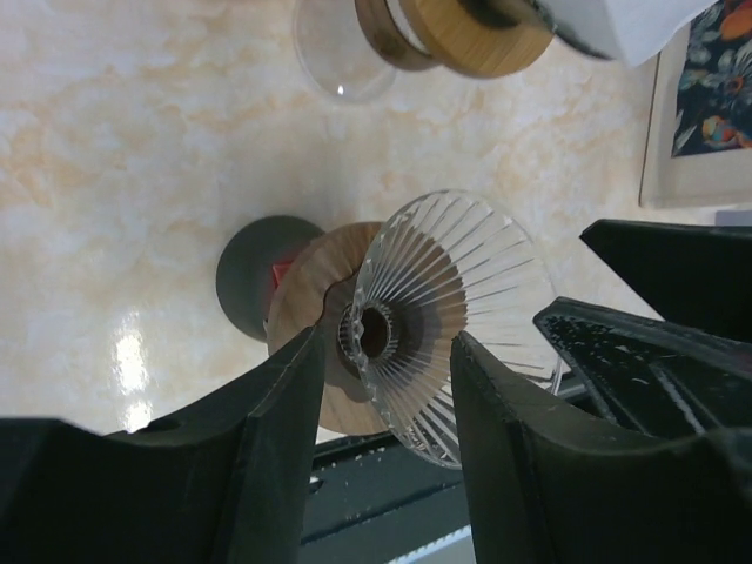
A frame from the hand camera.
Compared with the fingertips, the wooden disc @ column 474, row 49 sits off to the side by 4 cm right.
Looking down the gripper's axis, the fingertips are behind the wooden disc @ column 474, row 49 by 13 cm.
